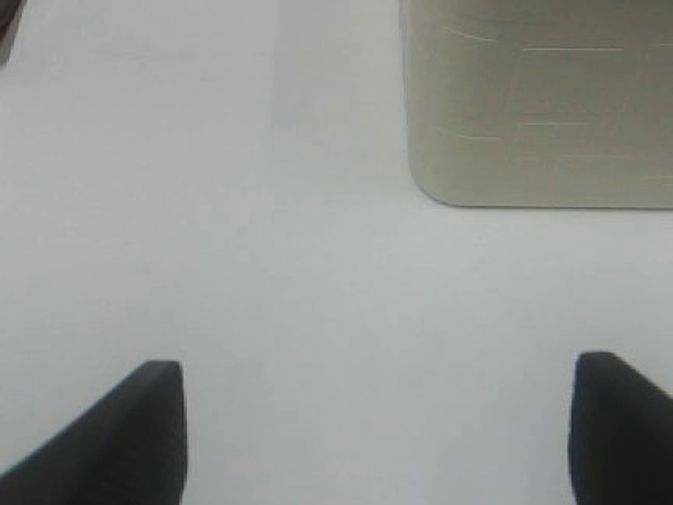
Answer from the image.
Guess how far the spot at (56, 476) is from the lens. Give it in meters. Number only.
0.086

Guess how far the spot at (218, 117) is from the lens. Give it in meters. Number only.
0.492

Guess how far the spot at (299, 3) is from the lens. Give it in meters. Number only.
0.561

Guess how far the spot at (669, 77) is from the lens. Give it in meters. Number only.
0.352

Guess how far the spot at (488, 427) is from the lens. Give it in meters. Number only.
0.369

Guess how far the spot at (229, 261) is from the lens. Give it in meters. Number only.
0.427

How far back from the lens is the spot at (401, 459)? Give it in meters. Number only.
0.361

